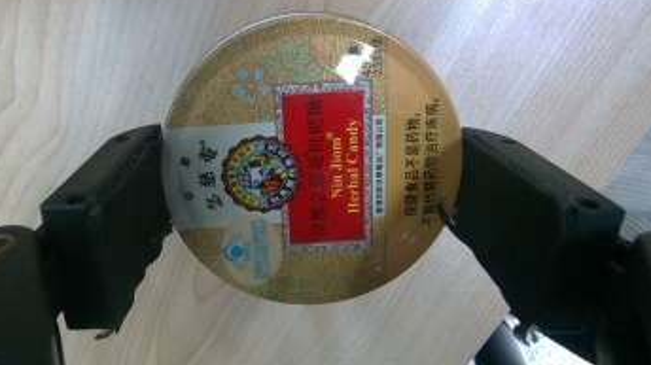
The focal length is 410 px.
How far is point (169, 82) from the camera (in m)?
0.179
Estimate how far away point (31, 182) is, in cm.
19.7
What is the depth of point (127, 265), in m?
0.076
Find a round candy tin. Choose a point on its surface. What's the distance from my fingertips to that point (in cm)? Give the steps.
Where the fingertips would meet: at (305, 167), depth: about 11.4 cm
Round candy tin: at (311, 154), depth: about 8.9 cm
Forward = object depth - fingertip depth = 8.9 - 11.4 = -2.5 cm
Right of the fingertips: about -0.1 cm
Down from the fingertips: about -0.4 cm
Distance = sqrt(forward^2 + right^2 + down^2) = sqrt((-2.5)^2 + (-0.1)^2 + (-0.4)^2) = 2.5 cm
